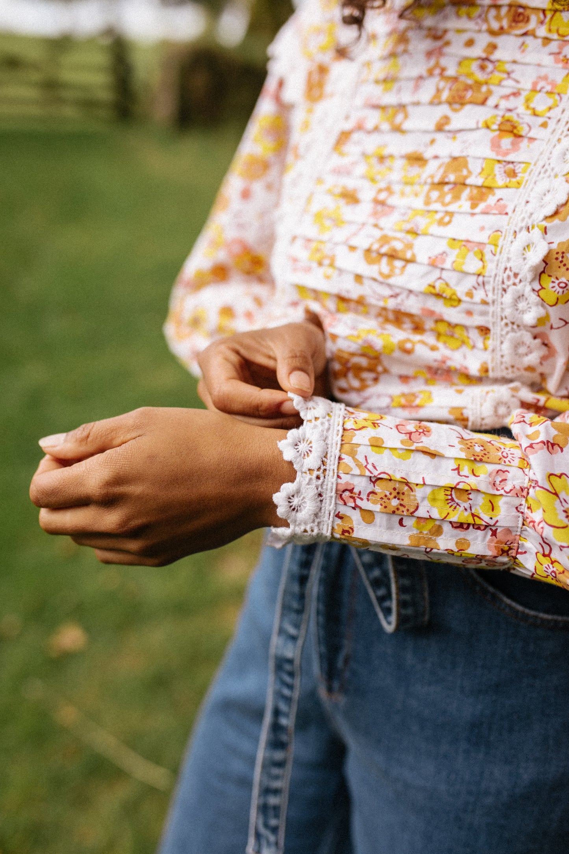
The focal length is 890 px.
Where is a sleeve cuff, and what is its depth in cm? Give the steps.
Position in the image: (310, 473)
Opposite edges: (299, 541), (322, 398)
Size in pixels = sqrt((322 - 299)^2 + (541 - 398)^2) = 145 px
True size ≈ 9.0 cm
Distance = focal length * true size / size in pixels = 890 * 9.0 / 145 = 55.2 cm
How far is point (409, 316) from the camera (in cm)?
62.0
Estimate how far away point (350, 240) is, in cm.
63.2
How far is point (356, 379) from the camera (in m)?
0.663
